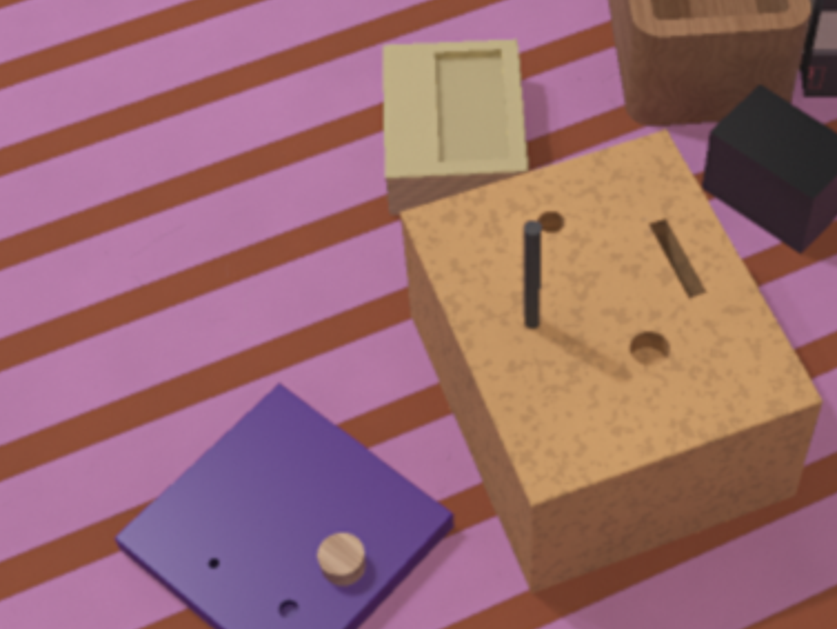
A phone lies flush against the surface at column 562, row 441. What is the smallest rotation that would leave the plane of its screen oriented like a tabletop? 0 deg
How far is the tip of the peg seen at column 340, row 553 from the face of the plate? 0.009 metres
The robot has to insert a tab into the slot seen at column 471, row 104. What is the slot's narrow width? 0.027 metres
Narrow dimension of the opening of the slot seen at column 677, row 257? 0.007 metres
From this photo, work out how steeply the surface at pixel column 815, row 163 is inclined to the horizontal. 0 deg
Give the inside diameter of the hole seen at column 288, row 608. 0.007 metres
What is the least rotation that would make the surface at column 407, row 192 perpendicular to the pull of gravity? 90 deg
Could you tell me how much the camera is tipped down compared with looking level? 56 deg
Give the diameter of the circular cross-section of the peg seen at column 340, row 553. 0.015 metres
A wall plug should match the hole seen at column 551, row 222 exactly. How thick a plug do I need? 0.010 metres
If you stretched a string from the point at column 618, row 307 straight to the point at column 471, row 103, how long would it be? 0.146 metres
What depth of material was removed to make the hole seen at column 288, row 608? 0.004 metres
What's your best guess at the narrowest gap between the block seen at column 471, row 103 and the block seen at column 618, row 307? 0.032 metres
